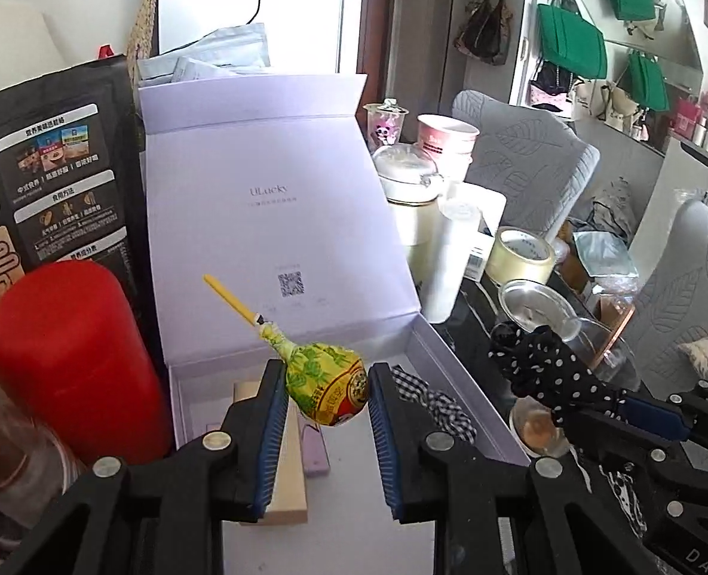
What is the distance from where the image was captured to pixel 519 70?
150.4 centimetres

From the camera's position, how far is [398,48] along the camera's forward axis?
9.761ft

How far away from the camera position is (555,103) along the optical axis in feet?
4.886

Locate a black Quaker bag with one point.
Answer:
(9, 195)

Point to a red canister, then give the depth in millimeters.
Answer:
(69,350), 144 millimeters

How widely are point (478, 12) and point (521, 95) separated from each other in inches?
24.72

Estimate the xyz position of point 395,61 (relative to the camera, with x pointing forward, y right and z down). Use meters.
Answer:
(3.076, 0.449, -2.187)

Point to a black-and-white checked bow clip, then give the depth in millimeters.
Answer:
(437, 401), 260 millimeters

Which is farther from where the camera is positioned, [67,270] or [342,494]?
[342,494]

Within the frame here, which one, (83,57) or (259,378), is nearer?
(259,378)

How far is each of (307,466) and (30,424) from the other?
0.612ft

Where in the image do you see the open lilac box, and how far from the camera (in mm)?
[469,410], 275 mm

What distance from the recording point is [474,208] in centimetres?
35.5

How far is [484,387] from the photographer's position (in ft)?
1.119

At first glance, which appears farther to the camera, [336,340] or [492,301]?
[492,301]

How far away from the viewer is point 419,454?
0.078 meters

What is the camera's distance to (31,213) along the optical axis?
179mm

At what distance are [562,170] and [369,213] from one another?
0.424 metres

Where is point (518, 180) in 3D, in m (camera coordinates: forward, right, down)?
(0.654, 0.329, -0.207)

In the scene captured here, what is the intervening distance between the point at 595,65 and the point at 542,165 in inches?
56.09

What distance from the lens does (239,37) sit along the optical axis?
0.386 m

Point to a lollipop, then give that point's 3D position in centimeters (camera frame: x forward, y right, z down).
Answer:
(326, 392), at (10.4, -0.8, 3.1)
